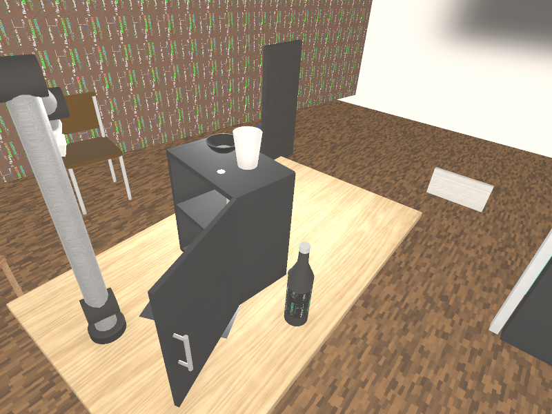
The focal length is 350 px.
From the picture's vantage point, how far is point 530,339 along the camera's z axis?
1965 mm

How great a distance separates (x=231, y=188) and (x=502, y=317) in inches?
77.25

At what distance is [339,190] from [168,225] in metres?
0.848

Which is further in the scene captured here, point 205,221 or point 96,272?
point 205,221

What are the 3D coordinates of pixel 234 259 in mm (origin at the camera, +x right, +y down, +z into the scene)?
(-117, 147, 974)

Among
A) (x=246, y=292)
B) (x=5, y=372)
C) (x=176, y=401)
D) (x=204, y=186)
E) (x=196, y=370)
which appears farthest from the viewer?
(x=5, y=372)

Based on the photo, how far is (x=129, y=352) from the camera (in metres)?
0.980

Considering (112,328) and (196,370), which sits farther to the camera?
(112,328)

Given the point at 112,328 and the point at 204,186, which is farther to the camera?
the point at 204,186

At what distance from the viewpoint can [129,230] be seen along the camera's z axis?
274.2cm

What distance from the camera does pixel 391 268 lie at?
99.97 inches

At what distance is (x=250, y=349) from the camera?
3.301 feet

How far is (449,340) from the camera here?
206.4 cm

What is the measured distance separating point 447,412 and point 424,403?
11.2 centimetres

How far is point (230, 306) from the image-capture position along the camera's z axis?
3.432 feet

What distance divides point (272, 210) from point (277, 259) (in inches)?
8.84

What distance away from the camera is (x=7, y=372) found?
1.774 metres

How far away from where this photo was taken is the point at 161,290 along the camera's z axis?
0.646 meters

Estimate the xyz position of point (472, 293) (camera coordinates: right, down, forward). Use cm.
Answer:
(135.5, 59.5, 238.0)

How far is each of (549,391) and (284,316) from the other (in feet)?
5.665

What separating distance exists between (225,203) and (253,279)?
0.286 metres

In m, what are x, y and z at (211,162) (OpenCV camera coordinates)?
(-0.194, -0.134, 1.040)

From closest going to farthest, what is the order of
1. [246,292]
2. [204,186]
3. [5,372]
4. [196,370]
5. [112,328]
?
[196,370] → [112,328] → [246,292] → [204,186] → [5,372]
